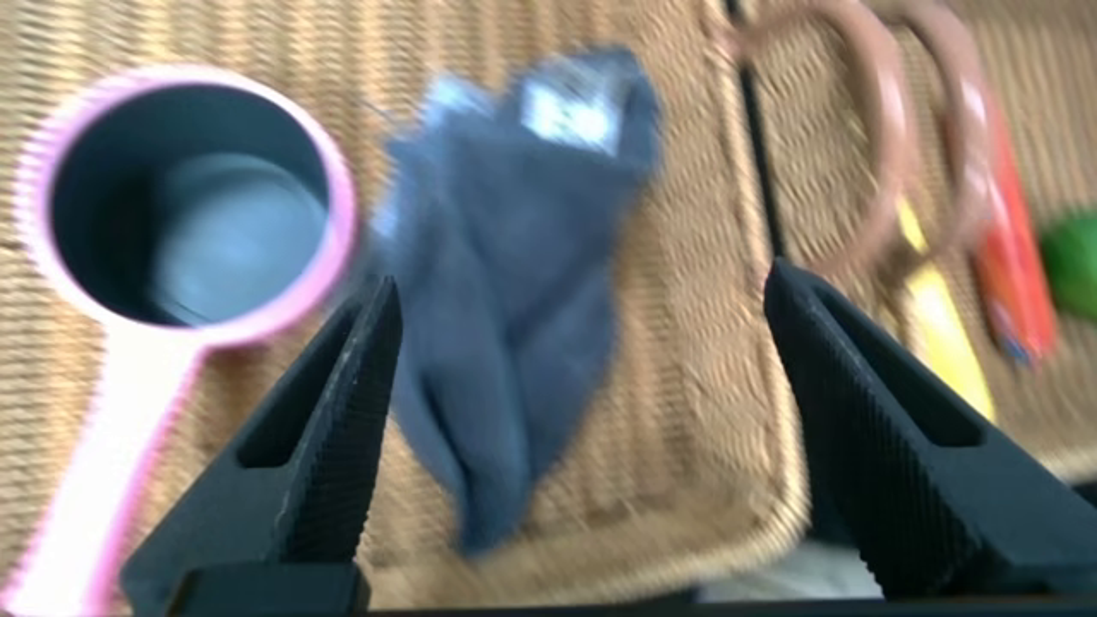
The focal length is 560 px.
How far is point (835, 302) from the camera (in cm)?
10.5
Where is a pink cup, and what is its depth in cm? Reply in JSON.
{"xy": [189, 196], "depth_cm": 21.9}
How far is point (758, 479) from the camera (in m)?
0.216
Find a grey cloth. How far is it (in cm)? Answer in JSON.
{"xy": [513, 293], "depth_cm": 18.1}
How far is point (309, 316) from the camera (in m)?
0.225
